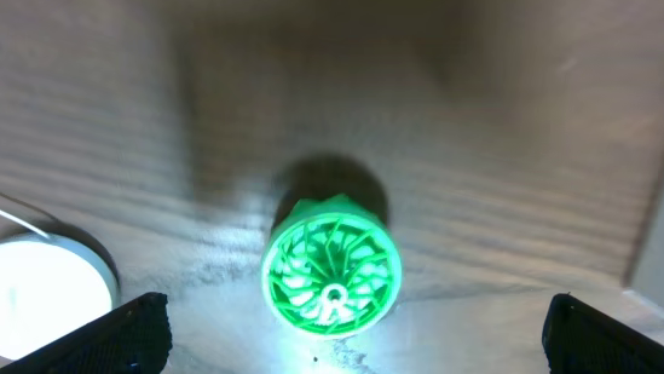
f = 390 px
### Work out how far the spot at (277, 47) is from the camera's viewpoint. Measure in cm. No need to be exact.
The range from the camera to the spot at (277, 47) is 14 centimetres.

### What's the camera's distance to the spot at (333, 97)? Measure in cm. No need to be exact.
The spot at (333, 97) lies at roughly 15 centimetres from the camera.

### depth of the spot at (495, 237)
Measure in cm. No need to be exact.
The z-distance from the camera to the spot at (495, 237) is 17 centimetres.

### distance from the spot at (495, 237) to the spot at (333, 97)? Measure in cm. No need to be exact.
From the spot at (495, 237) to the spot at (333, 97) it is 9 centimetres.

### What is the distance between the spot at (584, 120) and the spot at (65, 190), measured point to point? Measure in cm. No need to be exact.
Measured in 3D, the distance from the spot at (584, 120) to the spot at (65, 190) is 21 centimetres.

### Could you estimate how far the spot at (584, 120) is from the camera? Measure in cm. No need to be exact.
The depth of the spot at (584, 120) is 16 centimetres.

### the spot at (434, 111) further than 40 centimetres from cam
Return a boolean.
False

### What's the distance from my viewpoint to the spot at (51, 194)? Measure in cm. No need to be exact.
The camera is separated from the spot at (51, 194) by 15 centimetres.

